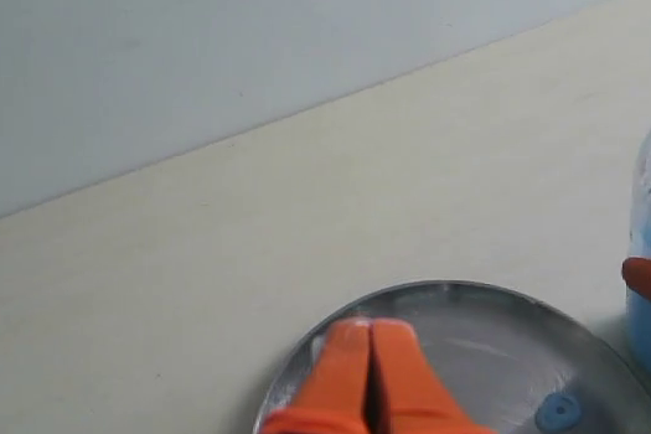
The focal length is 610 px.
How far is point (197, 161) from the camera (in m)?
0.587
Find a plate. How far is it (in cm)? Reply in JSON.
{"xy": [495, 340], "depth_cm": 43.6}
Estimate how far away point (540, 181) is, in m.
0.550
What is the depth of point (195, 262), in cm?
49.9
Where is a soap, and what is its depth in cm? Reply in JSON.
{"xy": [557, 409], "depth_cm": 39.8}
